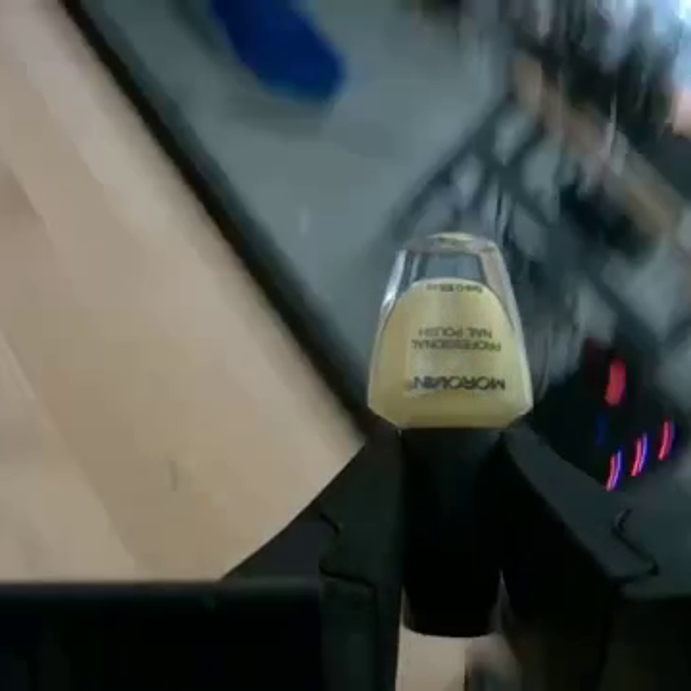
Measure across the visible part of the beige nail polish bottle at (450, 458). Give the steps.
Actual span ≈ 6.6 cm
Edges: (450, 233), (450, 634)
Apparent span = 634 − 233 = 401 px
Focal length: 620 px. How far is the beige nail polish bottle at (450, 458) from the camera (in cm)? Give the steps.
Distance from the camera = focal length × actual span ÷ apparent span = 620 × 6.6 ÷ 401 = 10.2 cm
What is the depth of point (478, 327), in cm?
9.8
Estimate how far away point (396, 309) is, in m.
0.103
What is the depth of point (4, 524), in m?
0.222
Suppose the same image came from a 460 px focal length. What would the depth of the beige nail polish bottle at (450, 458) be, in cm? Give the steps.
Distance from the camera = focal length × actual span ÷ apparent span = 460 × 6.6 ÷ 401 = 7.6 cm
